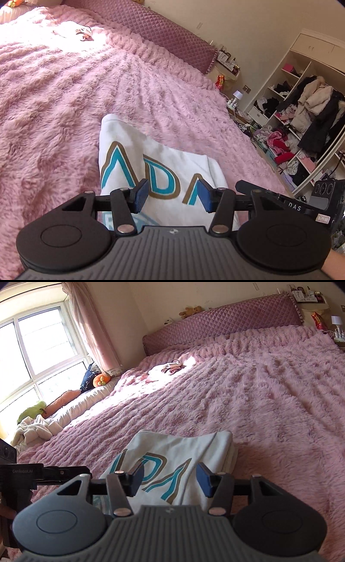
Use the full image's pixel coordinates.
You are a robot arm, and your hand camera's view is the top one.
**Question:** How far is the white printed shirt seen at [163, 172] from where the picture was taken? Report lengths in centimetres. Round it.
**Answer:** 27cm

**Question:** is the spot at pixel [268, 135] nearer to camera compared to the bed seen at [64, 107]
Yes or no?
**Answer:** no

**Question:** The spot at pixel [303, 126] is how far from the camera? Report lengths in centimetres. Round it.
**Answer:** 159cm

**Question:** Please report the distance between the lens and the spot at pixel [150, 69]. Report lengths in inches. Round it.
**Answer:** 40in

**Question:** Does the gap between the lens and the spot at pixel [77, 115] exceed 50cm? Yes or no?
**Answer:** no

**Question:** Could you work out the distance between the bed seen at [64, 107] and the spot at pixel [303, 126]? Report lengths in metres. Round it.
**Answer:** 2.34m

